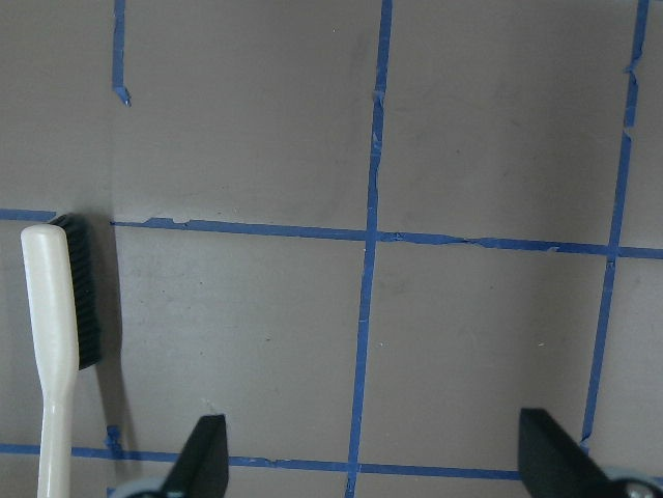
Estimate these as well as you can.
- Fingers up or down in cam image for the handle at x=45, y=241: Up.
- the handle at x=45, y=241 left-right relation to gripper: Left.
